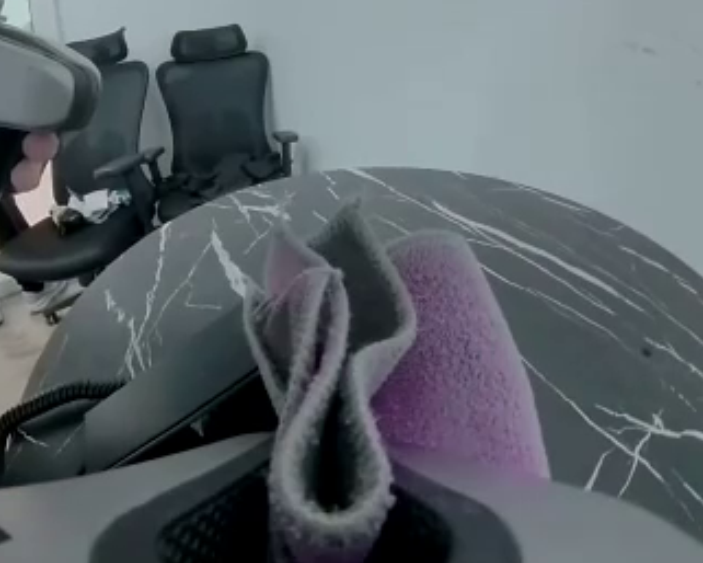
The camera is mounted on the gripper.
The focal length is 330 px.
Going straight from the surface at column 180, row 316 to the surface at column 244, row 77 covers 142 cm.
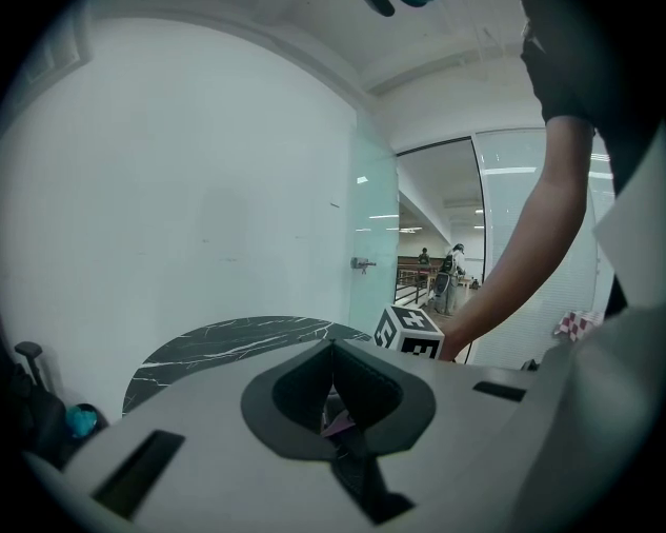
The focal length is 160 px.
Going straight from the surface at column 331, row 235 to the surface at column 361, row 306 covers 66 cm.
